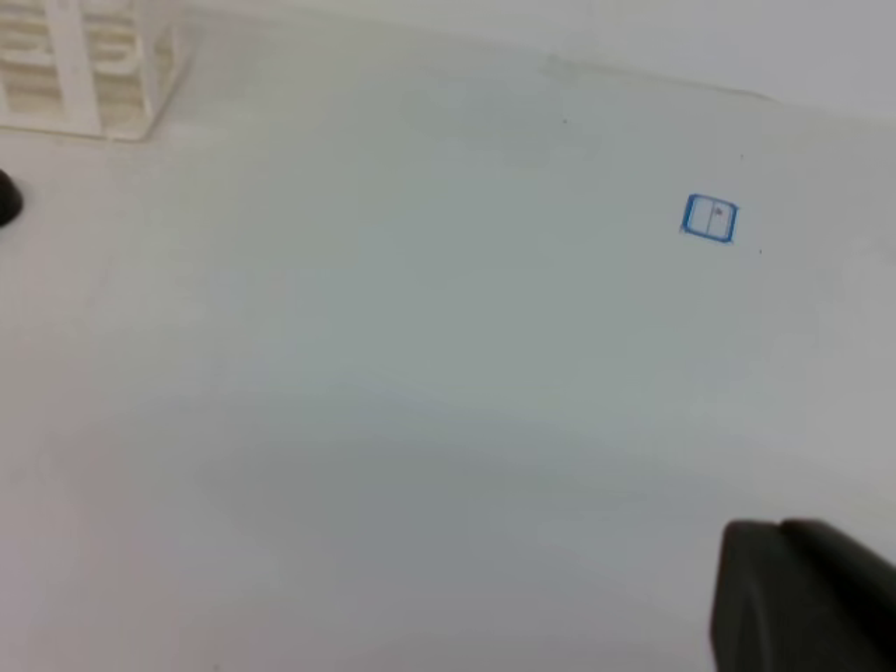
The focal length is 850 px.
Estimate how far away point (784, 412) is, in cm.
36.2
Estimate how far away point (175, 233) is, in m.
0.381
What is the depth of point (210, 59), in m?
0.485
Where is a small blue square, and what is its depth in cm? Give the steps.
Position in the image: (710, 217)
Opposite edges: (685, 212), (734, 224)
Span in the image = √((734 - 685)² + (224 - 212)²) = 50 px
Actual span ≈ 2.6 cm
Depth = focal length · actual span / span in the image = 850 · 2.6 / 50 = 44.2 cm
